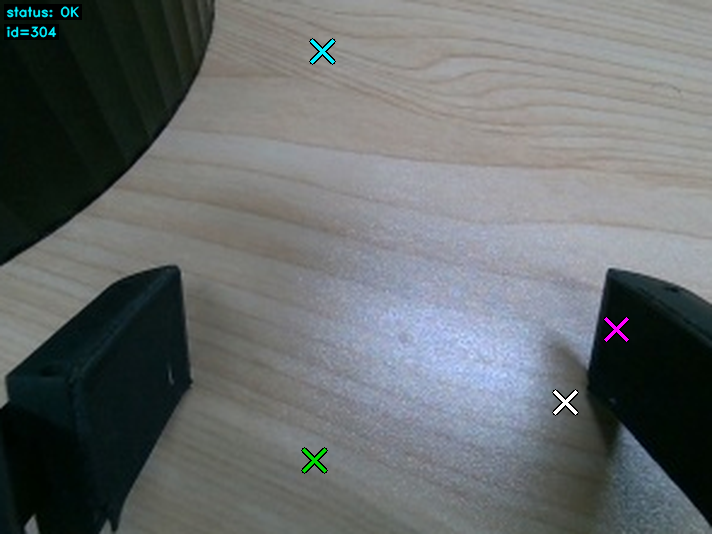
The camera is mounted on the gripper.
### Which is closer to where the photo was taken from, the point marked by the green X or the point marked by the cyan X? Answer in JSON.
{"answer": "point marked by the green X"}

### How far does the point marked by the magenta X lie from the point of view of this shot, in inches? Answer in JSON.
{"answer_in": 3.2}

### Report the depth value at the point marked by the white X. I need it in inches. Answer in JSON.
{"answer_in": 4.0}

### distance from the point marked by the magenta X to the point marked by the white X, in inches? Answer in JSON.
{"answer_in": 1.0}

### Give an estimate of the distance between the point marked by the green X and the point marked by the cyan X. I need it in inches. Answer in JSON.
{"answer_in": 4.2}

